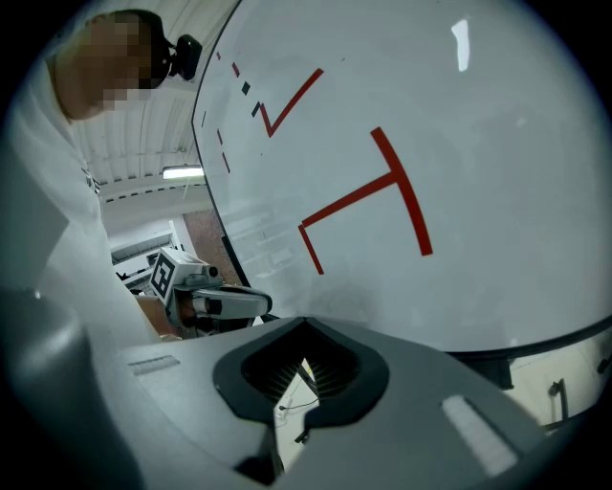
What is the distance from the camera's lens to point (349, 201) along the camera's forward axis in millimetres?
147

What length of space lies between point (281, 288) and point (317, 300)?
109mm

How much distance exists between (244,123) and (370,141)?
24.1 centimetres

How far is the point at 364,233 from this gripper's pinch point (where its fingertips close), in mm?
103

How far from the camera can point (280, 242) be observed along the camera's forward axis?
25.8 centimetres

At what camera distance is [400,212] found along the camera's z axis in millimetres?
117

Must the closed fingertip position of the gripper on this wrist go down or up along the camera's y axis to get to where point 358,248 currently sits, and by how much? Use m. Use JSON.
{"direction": "up", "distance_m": 0.048}

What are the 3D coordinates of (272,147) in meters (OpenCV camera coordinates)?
(-0.052, -0.144, 0.191)

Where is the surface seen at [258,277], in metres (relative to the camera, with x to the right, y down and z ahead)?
(-0.136, 0.094, 0.393)

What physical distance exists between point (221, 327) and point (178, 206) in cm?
310.3

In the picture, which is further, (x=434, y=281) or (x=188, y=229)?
(x=188, y=229)

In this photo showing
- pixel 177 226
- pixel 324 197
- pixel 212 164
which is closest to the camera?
pixel 324 197

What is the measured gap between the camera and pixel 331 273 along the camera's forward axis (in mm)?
202

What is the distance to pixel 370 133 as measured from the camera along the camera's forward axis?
0.349ft

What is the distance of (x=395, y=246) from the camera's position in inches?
5.12

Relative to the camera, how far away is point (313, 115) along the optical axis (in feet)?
0.43

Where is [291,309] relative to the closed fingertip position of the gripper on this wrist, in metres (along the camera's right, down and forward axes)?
(-0.031, 0.105, 0.223)

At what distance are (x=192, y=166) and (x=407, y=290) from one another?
2.48 metres

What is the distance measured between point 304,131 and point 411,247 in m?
0.17

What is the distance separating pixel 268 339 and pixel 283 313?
0.34 m

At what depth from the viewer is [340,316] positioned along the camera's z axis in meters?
0.22

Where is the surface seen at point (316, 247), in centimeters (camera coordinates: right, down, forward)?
(1.4, 0.5, 20.3)

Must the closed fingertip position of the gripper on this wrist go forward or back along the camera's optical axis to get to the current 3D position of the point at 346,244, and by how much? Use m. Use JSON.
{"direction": "forward", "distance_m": 0.062}

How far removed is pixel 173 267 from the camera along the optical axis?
5.92 inches

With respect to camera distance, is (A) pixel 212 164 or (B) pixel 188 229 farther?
(B) pixel 188 229

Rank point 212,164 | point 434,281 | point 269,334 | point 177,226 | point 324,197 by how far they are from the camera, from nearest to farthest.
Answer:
point 269,334 → point 434,281 → point 324,197 → point 212,164 → point 177,226

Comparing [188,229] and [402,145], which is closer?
[402,145]
